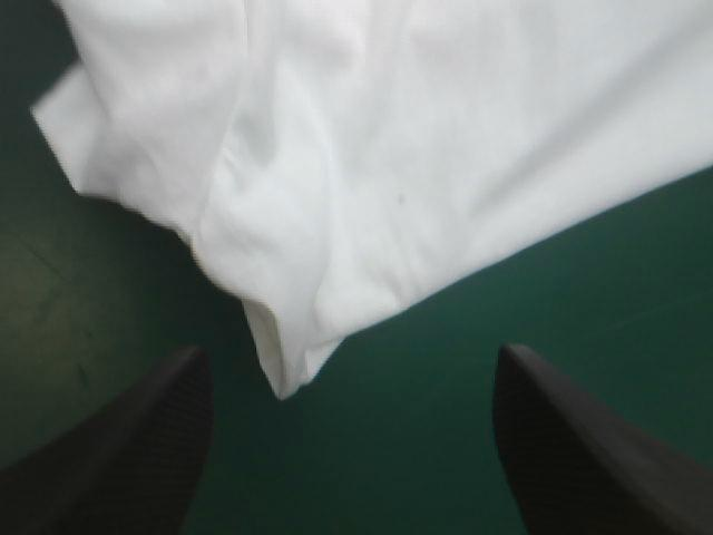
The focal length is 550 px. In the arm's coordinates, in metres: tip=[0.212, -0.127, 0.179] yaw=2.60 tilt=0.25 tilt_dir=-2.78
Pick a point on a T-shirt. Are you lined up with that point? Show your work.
T-shirt: pixel (446, 134)
Spot straight below the gripper: (321, 290)
Error right in the image ≈ 0.049 m
Error up in the image ≈ 0.055 m
Image right, in the arm's axes = (cos(yaw), sin(yaw)) = (cos(2.60), sin(2.60)) = (-0.857, 0.516)
Image up, in the arm's axes = (-sin(yaw), cos(yaw)) = (-0.516, -0.857)
Move = error right × image right + error up × image up = 0.049 × (-0.857, 0.516) + 0.055 × (-0.516, -0.857) = (-0.070, -0.022) m
New position = tip + move = (0.212, -0.127) + (-0.070, -0.022) = (0.142, -0.149) m
Distance to move = √((-0.070)² + (-0.022)²) = 0.073 m
Lined up (within 0.02 m)? 0.073 ≥ 0.02, so no
